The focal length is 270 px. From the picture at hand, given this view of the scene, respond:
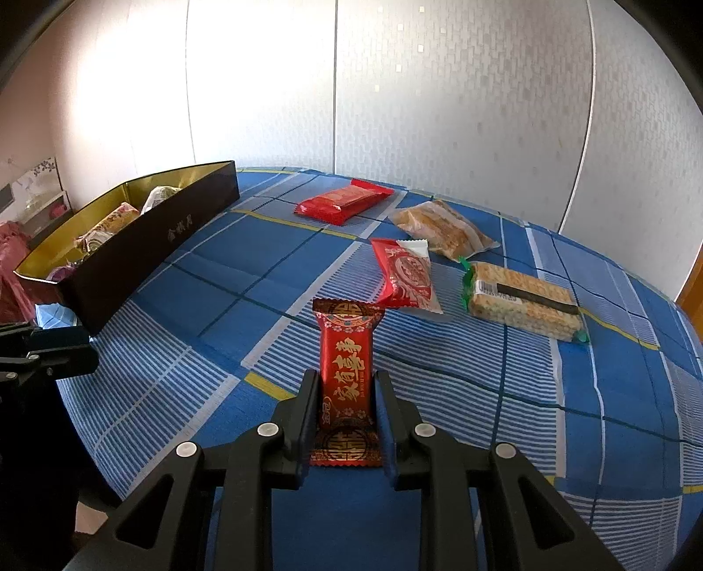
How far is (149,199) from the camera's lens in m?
0.272

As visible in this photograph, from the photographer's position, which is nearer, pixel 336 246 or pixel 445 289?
pixel 445 289

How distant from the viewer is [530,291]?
16.0 centimetres

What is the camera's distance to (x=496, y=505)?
0.050 meters

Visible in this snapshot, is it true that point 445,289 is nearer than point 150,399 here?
No

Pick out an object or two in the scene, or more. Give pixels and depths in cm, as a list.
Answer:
- blue plaid tablecloth (264, 246): 22.4 cm
- red candy packet (344, 382): 11.0 cm

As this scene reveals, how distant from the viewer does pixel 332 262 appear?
0.679ft

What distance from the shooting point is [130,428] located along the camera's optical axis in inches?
3.79

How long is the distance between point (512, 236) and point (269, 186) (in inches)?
12.73

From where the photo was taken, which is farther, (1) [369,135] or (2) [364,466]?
(1) [369,135]

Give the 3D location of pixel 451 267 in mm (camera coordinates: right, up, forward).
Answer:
(85, 32, 205)

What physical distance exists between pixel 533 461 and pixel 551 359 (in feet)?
0.243

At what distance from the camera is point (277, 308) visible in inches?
6.59

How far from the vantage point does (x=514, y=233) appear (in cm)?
26.6

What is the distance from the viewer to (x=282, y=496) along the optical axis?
0.282 feet

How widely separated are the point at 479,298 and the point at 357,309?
0.082m

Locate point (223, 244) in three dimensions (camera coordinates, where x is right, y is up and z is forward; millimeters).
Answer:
(-113, 58, 227)

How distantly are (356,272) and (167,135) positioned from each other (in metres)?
0.722
